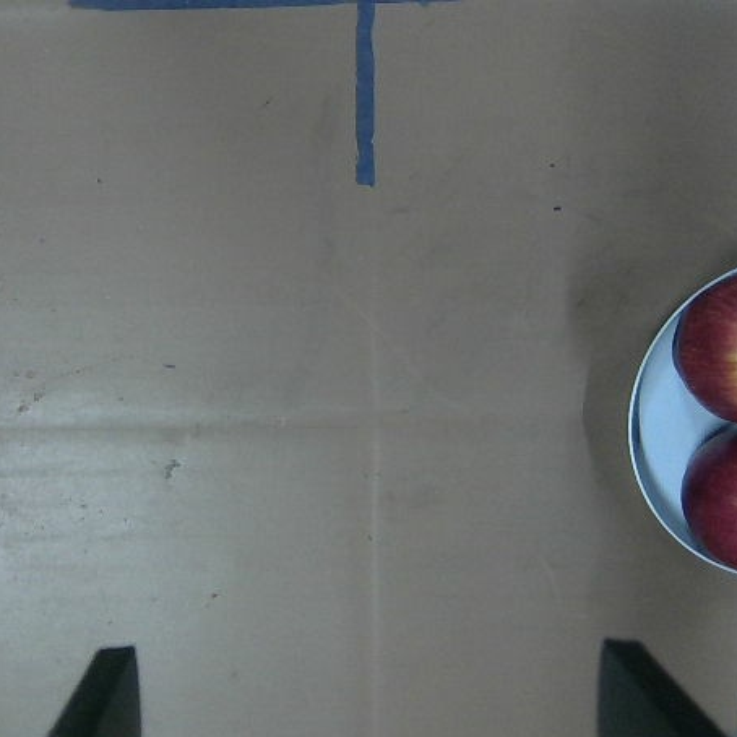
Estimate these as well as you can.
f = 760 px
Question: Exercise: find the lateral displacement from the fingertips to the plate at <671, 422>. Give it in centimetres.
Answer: 19.3 cm right.

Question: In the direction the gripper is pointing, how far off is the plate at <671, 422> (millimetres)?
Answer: Roughly 273 mm.

